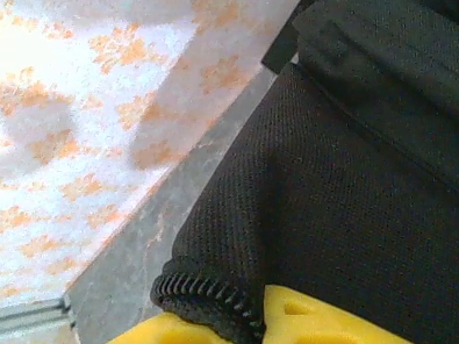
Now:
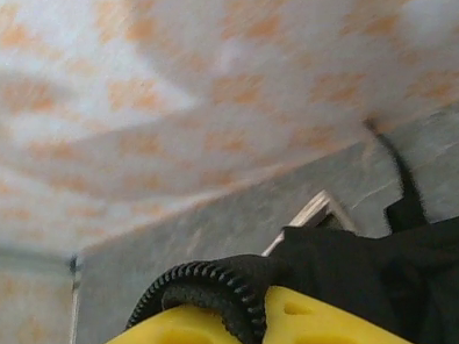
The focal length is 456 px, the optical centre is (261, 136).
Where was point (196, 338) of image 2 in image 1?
on the gripper
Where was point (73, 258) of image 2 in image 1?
[61, 300]
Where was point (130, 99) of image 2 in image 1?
[18, 97]
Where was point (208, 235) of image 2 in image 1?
[170, 214]
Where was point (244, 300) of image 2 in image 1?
on the gripper
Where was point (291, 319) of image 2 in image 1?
on the gripper
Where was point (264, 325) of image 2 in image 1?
on the gripper
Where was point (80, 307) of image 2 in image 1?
[83, 342]
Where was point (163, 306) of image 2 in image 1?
on the gripper
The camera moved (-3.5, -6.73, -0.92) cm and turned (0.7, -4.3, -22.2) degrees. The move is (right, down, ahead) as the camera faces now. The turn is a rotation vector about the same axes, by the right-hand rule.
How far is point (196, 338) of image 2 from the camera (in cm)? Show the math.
In image 1: it moves with the camera, so can't triangulate
Depth ~ 7.1 cm
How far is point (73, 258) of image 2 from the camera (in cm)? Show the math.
In image 1: (61, 300)
Lens distortion: small
Corrected for the turn = (61, 300) rotated by (-0.7, 4.3, 22.2) degrees = (53, 222)
Shift in y = 222 - 258 = -36 px
Pixels from centre = 222 - 136 = 86 px
Depth = (focal length * move down - pixels from centre * move ahead) / shift = (456 * (-6.73) - 86 * (-0.92)) / (-36) = (-3068.88 - (-79.12)) / (-36) = -2989.76 / (-36) = 83.0 cm
